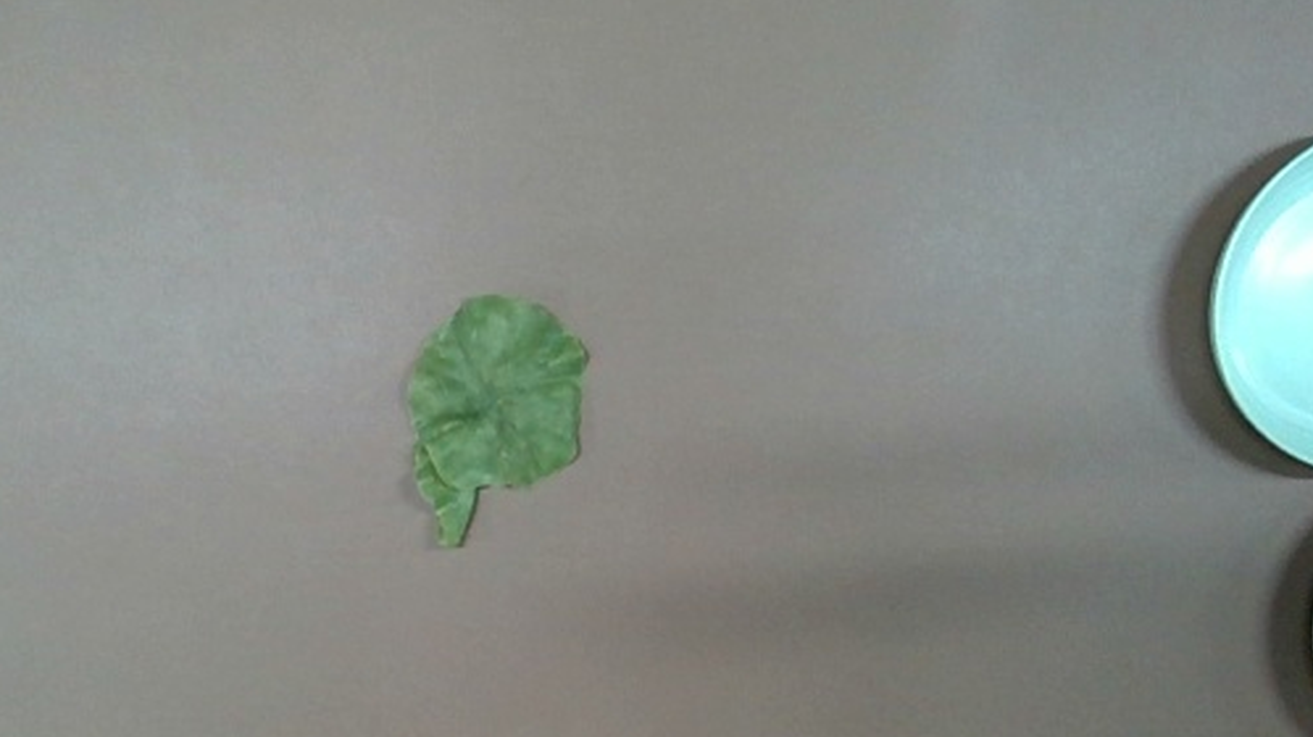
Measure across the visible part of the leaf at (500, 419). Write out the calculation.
Actual size ~ 9.7 cm
Edge pixels: (414, 419), (577, 419)
Size in the image = 577 - 414 = 163 px
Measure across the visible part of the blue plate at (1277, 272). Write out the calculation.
Actual size ~ 14.8 cm
Edge pixels: (1274, 177), (1274, 443)
Size in the image = 443 - 177 = 266 px
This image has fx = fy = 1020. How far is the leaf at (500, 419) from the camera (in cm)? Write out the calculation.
Distance = focal length * actual size / size in the image = 1020 * 9.7 / 163 = 60.7 cm
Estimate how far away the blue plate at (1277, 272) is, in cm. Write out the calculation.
Distance = focal length * actual size / size in the image = 1020 * 14.8 / 266 = 56.8 cm
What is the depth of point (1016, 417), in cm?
60.2
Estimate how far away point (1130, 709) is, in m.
0.623
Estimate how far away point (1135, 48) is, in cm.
57.4
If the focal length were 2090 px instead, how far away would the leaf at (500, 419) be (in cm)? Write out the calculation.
Distance = focal length * actual size / size in the image = 2090 * 9.7 / 163 = 124.4 cm
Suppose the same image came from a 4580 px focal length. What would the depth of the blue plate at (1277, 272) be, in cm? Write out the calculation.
Distance = focal length * actual size / size in the image = 4580 * 14.8 / 266 = 254.8 cm
